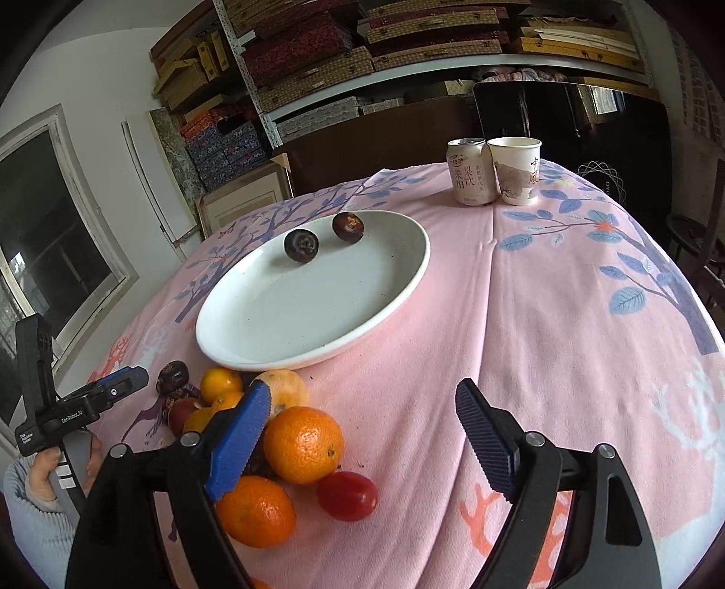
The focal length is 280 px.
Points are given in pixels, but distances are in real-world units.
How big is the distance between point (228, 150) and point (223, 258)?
45.21 inches

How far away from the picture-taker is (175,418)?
0.17 metres

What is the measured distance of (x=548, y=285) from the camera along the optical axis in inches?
7.57

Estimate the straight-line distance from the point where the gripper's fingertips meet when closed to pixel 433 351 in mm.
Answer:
79

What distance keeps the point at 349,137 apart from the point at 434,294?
1.07 metres

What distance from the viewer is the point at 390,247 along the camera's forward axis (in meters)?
0.30

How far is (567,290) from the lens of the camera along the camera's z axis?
7.07 inches

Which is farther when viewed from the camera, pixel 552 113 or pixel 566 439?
pixel 552 113

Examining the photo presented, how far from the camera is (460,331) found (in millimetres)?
197

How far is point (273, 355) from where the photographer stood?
0.751 ft

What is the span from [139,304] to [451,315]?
1455 mm

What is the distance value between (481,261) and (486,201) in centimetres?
14.3

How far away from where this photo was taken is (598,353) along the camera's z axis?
133 mm

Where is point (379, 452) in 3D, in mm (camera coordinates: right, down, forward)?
(9, 84, 149)

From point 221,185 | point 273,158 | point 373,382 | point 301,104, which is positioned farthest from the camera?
point 221,185

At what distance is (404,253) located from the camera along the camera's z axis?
28.1 cm

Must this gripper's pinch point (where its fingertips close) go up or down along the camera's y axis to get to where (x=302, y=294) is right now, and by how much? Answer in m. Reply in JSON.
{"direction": "up", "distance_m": 0.052}

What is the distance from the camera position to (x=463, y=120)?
856 mm

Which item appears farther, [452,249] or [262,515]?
[452,249]

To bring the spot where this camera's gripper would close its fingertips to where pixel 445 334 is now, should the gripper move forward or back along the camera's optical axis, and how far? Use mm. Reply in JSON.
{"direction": "forward", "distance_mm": 71}

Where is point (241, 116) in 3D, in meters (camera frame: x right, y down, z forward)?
(-0.722, -1.127, 1.233)

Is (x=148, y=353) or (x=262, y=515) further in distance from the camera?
(x=148, y=353)

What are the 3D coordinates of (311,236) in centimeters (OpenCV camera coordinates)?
(-6.6, -9.0, 33.5)

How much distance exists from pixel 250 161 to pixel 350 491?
5.104ft

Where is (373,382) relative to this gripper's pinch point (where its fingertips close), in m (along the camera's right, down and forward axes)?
(0.005, 0.015, 0.062)

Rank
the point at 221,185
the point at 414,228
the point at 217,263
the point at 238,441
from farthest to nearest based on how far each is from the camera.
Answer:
the point at 221,185 → the point at 217,263 → the point at 414,228 → the point at 238,441

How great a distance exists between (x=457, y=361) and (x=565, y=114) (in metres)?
1.12
